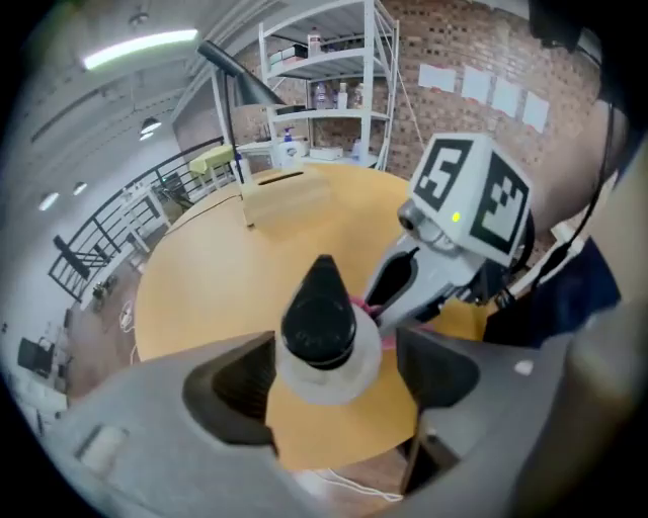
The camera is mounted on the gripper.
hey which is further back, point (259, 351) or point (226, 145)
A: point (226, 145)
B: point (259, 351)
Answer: A
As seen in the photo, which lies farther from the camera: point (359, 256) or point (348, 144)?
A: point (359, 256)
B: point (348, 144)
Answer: B
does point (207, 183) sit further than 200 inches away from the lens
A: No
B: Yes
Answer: A
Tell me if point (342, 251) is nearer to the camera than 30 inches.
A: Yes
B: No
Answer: A
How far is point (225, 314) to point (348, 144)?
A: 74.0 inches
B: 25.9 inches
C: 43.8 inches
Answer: A
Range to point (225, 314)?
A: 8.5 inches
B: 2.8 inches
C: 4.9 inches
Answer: A
